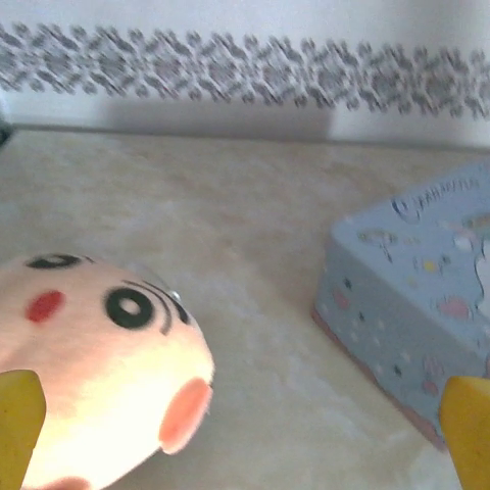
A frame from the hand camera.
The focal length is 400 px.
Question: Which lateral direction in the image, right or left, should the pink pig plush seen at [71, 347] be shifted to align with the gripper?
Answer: right

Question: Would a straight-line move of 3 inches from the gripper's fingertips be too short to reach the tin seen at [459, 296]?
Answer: yes

